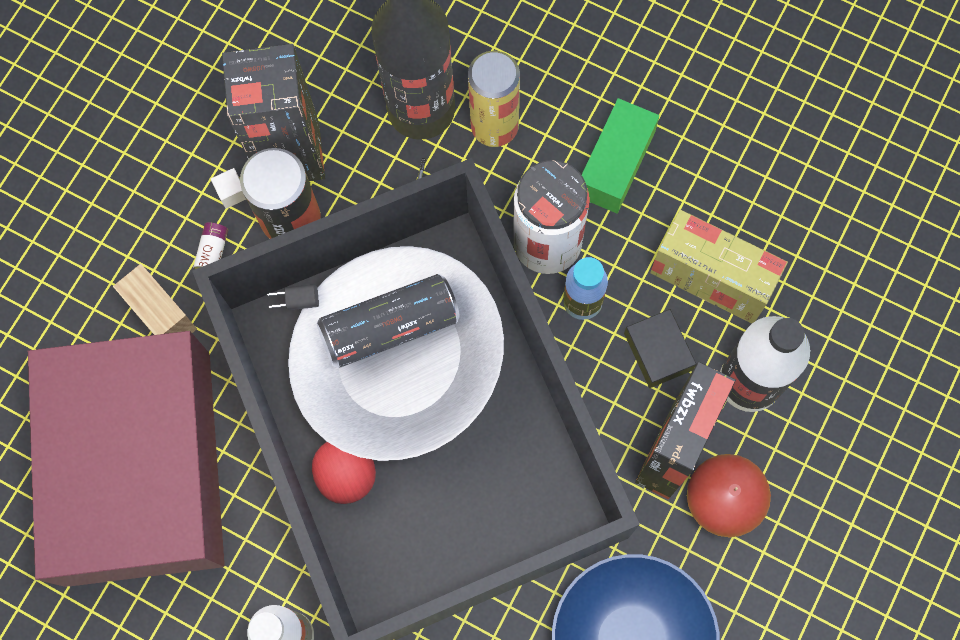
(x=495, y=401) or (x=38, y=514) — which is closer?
(x=38, y=514)

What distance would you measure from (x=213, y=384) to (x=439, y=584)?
0.32 m

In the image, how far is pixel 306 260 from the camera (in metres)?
1.39

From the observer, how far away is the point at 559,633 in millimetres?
1308

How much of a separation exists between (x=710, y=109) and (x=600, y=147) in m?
0.15

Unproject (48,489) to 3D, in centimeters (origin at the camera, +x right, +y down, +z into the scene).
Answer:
(-41.6, 16.3, 129.3)

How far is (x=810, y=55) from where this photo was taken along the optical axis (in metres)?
1.50

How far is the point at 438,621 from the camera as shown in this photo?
1.35m

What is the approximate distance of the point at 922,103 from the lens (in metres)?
1.49

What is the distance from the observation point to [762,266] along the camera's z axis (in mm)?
1357

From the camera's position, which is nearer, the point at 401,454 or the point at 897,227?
the point at 401,454

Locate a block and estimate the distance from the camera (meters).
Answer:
(152, 303), 1.384 meters

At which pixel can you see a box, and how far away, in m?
[659, 348], 1.388 m

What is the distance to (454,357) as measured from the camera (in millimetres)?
1349

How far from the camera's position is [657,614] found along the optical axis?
1.34 m

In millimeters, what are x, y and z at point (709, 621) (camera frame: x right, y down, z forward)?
(223, 293, 1305)

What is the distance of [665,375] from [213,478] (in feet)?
1.55

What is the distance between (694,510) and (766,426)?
5.31 inches
